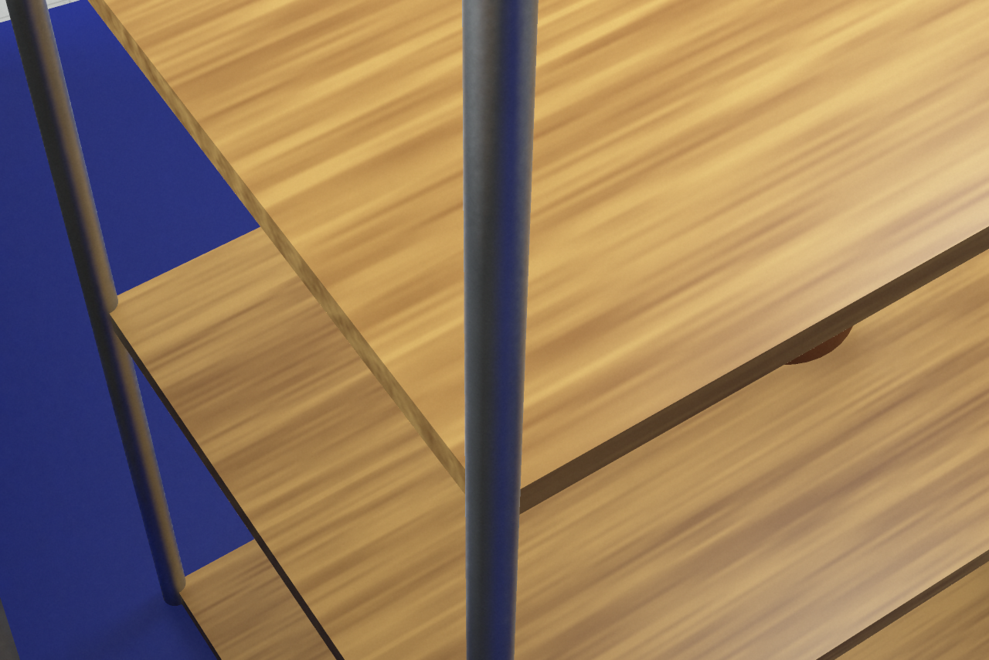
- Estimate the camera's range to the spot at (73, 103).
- The camera is 42.5 inches from the spot at (73, 103).
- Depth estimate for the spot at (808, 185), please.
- That's 18.7 inches.
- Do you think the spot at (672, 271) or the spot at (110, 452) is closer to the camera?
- The spot at (672, 271) is the nearer one.
